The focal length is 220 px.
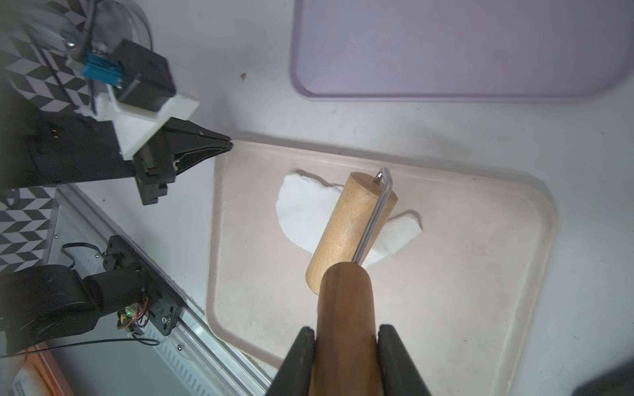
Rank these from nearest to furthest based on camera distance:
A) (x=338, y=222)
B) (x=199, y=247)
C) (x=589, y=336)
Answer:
(x=338, y=222), (x=589, y=336), (x=199, y=247)

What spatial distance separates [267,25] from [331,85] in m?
0.117

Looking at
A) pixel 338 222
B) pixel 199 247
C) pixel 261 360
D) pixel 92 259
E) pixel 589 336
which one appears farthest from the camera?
pixel 92 259

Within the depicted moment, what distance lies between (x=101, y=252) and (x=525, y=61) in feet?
2.200

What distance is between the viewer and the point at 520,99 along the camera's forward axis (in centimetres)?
19.7

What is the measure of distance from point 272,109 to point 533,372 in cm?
37.6

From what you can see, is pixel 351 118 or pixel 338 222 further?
pixel 351 118

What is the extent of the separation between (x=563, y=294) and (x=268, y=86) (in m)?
0.366

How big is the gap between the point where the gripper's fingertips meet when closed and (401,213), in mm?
166

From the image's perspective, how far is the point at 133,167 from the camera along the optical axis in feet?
0.753

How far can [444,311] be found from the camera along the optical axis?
0.229 metres

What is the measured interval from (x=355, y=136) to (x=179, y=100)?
0.551 feet

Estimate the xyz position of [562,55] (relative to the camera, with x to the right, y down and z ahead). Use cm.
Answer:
(19.7, -11.8, 18.7)

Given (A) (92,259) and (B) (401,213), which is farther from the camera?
(A) (92,259)

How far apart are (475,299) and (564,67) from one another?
0.204 meters

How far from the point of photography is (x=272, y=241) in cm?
29.6

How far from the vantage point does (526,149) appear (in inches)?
7.83

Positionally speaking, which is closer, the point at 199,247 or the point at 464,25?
the point at 464,25

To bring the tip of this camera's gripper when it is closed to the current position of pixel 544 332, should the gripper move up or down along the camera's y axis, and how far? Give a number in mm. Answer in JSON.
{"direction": "down", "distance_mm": 57}

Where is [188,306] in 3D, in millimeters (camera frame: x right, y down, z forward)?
(-230, 156, 366)

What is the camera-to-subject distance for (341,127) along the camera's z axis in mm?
253

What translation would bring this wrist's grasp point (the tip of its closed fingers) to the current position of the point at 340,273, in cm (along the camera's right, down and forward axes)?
(0.1, -2.2, 0.6)

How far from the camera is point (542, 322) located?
20.2cm

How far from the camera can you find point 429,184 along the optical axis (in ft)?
0.741

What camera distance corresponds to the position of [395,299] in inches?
9.63

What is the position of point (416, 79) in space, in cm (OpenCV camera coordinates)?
(9.0, -11.9, 22.4)

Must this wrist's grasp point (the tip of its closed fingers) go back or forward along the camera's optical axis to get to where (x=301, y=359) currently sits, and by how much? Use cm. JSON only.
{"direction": "back", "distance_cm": 2.4}
